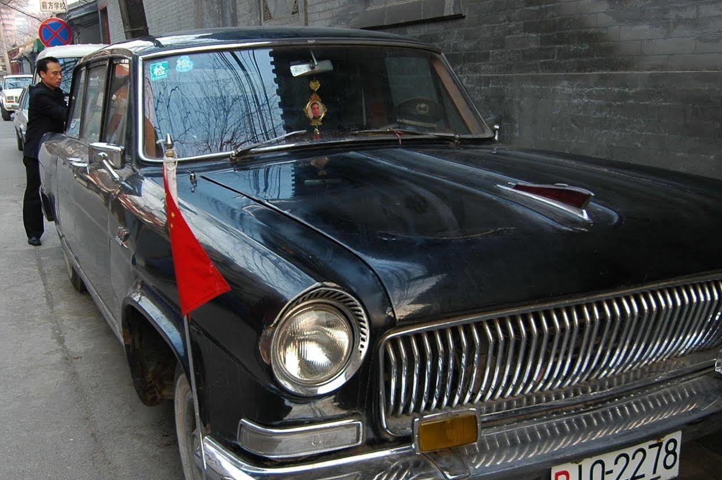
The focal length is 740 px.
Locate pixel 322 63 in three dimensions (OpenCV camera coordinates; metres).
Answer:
(-0.18, -0.83, 3.52)

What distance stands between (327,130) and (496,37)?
10.2 feet

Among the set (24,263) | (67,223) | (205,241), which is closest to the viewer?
(205,241)

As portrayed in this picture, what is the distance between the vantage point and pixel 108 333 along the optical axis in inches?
200

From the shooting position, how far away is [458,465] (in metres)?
2.03

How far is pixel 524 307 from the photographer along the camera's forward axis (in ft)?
7.07

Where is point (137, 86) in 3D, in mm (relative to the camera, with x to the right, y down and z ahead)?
(-1011, -690, 3331)

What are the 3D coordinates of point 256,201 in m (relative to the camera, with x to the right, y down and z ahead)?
(-0.37, -0.13, 2.59)

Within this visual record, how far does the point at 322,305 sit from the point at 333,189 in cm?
86

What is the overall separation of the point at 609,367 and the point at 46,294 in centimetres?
490

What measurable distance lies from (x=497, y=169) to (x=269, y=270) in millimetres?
1370

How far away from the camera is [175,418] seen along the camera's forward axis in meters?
3.00

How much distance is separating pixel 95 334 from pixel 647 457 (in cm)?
387

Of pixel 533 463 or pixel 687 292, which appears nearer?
pixel 533 463

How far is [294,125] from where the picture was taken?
3344mm

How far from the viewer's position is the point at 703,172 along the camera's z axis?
4.10m

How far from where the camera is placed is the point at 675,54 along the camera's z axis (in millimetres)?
4311

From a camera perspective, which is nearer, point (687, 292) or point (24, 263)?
point (687, 292)

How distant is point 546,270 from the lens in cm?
219

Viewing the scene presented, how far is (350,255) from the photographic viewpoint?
2.09m

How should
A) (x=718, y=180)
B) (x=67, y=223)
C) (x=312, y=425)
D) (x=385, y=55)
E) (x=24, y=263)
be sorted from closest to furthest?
1. (x=312, y=425)
2. (x=718, y=180)
3. (x=385, y=55)
4. (x=67, y=223)
5. (x=24, y=263)

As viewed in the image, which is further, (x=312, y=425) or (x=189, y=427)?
(x=189, y=427)

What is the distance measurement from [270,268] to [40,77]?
5638 mm
